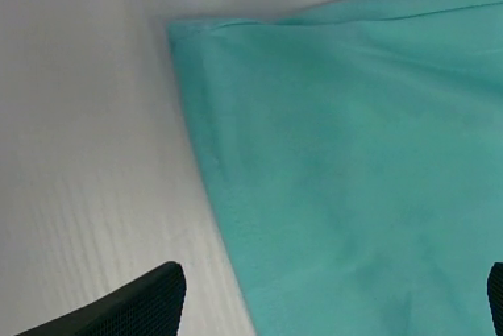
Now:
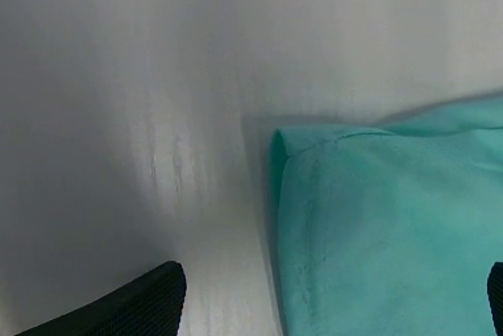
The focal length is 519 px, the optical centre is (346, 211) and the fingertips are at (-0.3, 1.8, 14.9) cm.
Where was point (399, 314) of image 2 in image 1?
[313, 189]
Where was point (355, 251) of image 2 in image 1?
[257, 129]
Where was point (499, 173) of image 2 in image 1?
[402, 63]
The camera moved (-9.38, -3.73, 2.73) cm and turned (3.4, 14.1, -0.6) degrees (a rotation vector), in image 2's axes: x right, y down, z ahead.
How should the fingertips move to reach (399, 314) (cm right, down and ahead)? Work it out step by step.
In image 1: (313, 189)
Lens distortion: small
Corrected for the turn = (313, 189) rotated by (-3.4, -14.1, 0.6) degrees = (180, 219)
Parallax in x = 180 - 399 = -219 px
Pixels from centre = 180 - 346 = -166 px
Depth = (focal length × move right - pixels from centre × move ahead) / parallax = (519 × (-9.38) - (-166) × 2.73) / (-219) = (-4868.22 - (-453.18)) / (-219) = -4415.04 / (-219) = 20.2 cm
Right of the camera = (x - centre x) × depth / focal length = (399 - 346) × 20.2 / 519 = 2.1 cm
Down from the camera = (y - centre y) × depth / focal length = (314 - 211) × 20.2 / 519 = 4.0 cm
Offset = (right, down, depth) - fingertips = (2.1, 4.0, 20.2) - (-0.3, 1.8, 14.9) = (2.4, 2.2, 5.3) cm
Would the fingertips close on that exact spot? no
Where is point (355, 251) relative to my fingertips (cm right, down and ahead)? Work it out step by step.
In image 1: (257, 129)
Lens distortion: small
Corrected for the turn = (257, 129) rotated by (-3.4, -14.1, 0.6) degrees = (119, 154)
Parallax in x = 119 - 355 = -236 px
Pixels from centre = 119 - 346 = -227 px
Depth = (focal length × move right - pixels from centre × move ahead) / parallax = (519 × (-9.38) - (-227) × 2.73) / (-236) = (-4868.22 - (-619.71)) / (-236) = -4248.51 / (-236) = 18.0 cm
Right of the camera = (x - centre x) × depth / focal length = (355 - 346) × 18.0 / 519 = 0.3 cm
Down from the camera = (y - centre y) × depth / focal length = (251 - 211) × 18.0 / 519 = 1.4 cm
Offset = (right, down, depth) - fingertips = (0.3, 1.4, 18.0) - (-0.3, 1.8, 14.9) = (0.6, -0.4, 3.1) cm
Would the fingertips close on that exact spot? no
